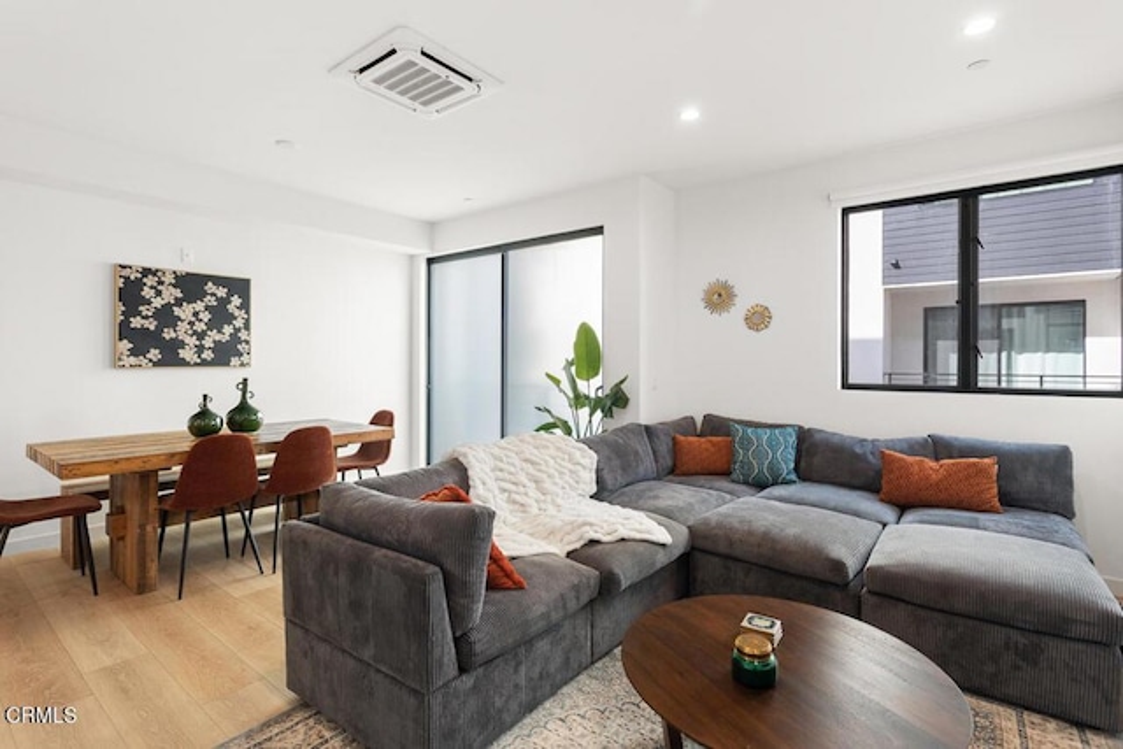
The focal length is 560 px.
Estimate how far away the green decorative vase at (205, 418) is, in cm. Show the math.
Edges: (205, 393), (205, 437)
Physical span ~ 27.2 cm
Span in the image = 437 - 393 = 44 px
Depth = focal length * physical span / span in the image = 560 * 27.2 / 44 = 346.2 cm
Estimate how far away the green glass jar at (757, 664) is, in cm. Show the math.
Edges: (754, 631), (754, 690)
Physical span ~ 15.1 cm
Span in the image = 690 - 631 = 59 px
Depth = focal length * physical span / span in the image = 560 * 15.1 / 59 = 143.3 cm
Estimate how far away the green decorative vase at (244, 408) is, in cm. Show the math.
Edges: (244, 377), (244, 433)
Physical span ~ 37.1 cm
Span in the image = 433 - 377 = 56 px
Depth = focal length * physical span / span in the image = 560 * 37.1 / 56 = 371.0 cm
